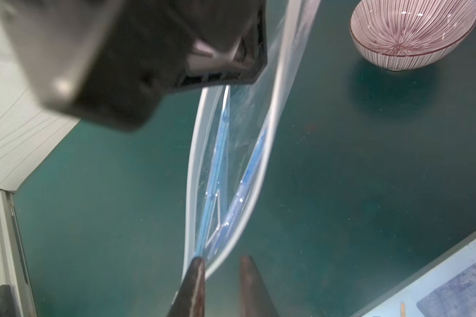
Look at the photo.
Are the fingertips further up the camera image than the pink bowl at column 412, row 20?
no
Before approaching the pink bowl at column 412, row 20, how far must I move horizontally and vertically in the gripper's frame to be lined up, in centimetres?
24.2cm right; 6.6cm up
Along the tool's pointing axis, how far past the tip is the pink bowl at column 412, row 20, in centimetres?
approximately 27.6cm
